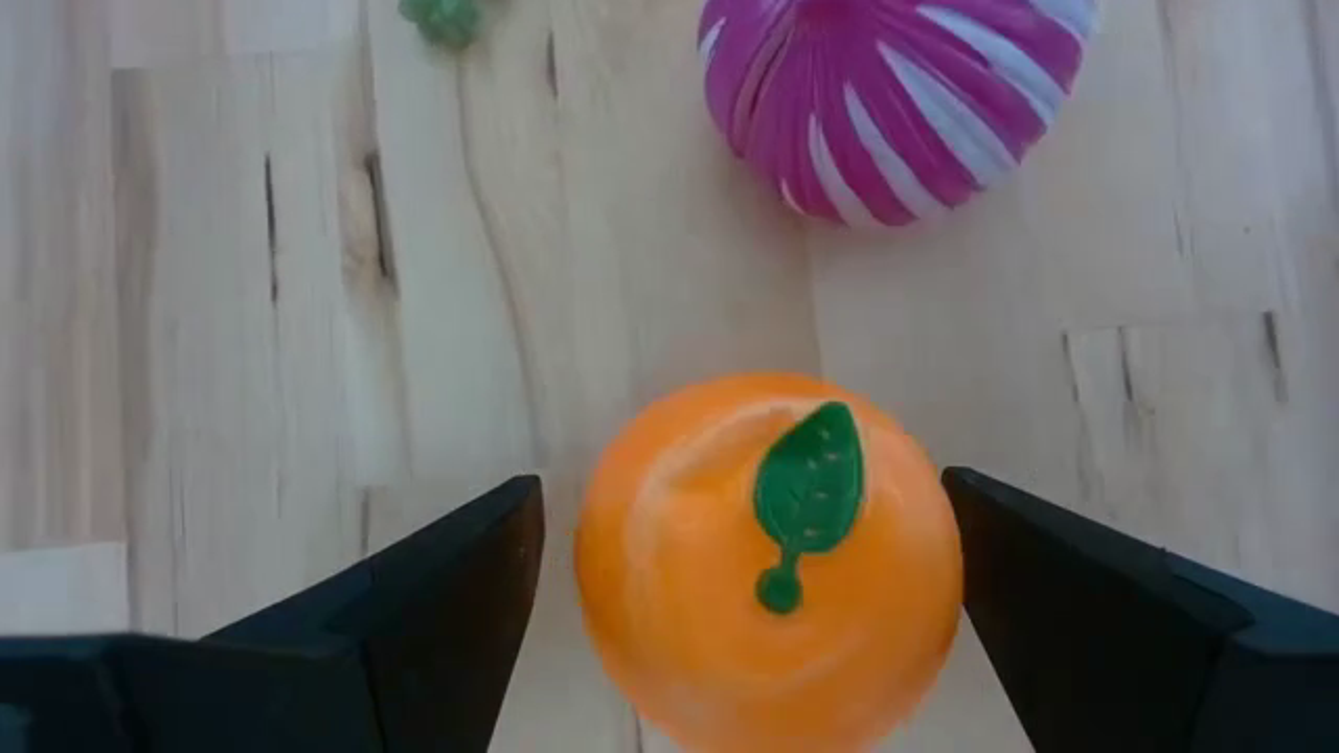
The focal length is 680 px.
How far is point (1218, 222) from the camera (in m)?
0.123
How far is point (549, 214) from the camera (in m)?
0.127
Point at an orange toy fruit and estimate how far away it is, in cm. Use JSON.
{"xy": [768, 555], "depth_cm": 8.2}
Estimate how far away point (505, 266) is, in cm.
12.7
